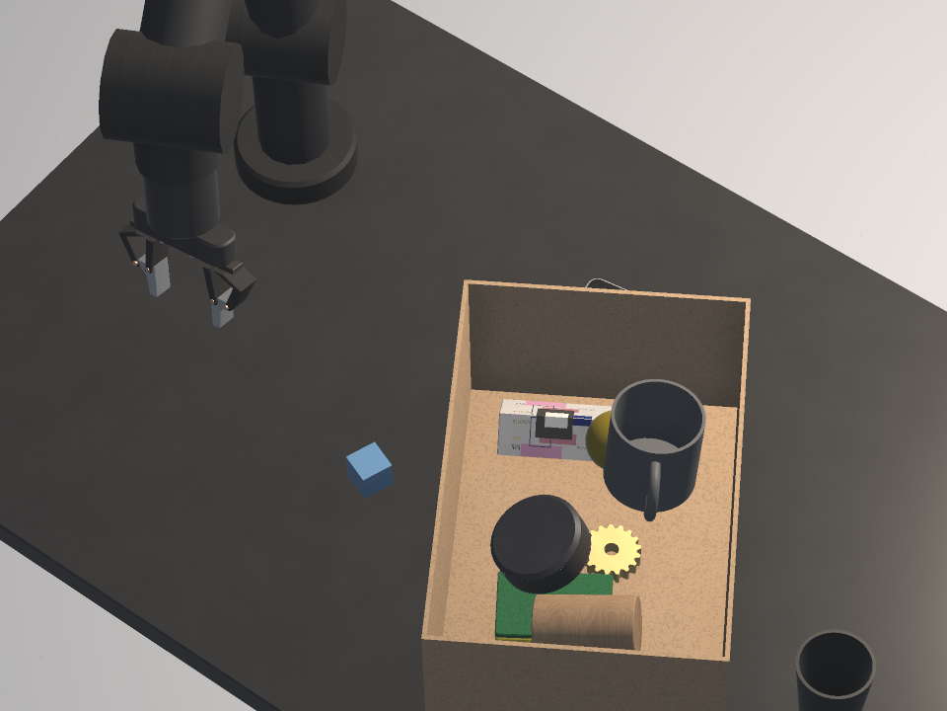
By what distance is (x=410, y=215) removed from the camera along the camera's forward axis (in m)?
3.384

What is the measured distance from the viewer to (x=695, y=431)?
3056 mm

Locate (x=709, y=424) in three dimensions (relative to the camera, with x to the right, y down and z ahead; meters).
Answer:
(0.222, 0.064, 3.230)

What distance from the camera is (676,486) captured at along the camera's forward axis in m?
3.039

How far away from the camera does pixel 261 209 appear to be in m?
3.391

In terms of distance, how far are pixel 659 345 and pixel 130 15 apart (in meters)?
1.430

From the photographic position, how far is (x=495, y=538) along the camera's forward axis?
9.963ft

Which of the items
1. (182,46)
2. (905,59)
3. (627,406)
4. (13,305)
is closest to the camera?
(182,46)

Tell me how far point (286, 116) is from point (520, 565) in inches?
22.05

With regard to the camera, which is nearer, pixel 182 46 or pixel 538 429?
pixel 182 46

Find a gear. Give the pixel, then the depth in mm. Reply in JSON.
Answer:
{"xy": [615, 544], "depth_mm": 3139}

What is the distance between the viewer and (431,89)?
3.478 metres

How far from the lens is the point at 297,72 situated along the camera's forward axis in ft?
10.646

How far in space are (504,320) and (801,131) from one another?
1191 millimetres

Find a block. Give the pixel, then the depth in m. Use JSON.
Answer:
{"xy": [369, 470], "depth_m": 3.172}

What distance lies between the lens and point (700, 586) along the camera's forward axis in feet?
10.257

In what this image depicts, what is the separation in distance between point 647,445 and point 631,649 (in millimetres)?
208

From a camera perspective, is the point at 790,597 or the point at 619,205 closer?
the point at 790,597

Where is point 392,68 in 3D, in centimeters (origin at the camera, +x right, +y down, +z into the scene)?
(-8.3, -29.1, 349.5)
